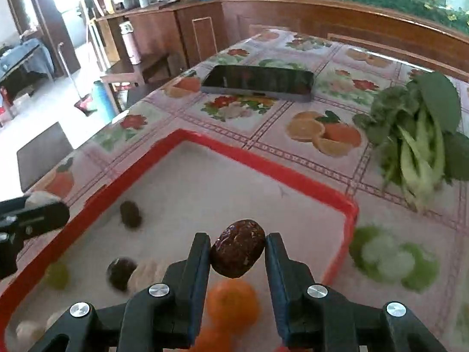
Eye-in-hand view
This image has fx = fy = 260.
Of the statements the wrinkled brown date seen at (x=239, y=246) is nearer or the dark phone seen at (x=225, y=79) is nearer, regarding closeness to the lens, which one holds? The wrinkled brown date is nearer
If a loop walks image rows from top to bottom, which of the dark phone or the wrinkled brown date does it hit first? The dark phone
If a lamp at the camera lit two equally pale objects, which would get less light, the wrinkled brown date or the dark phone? The dark phone
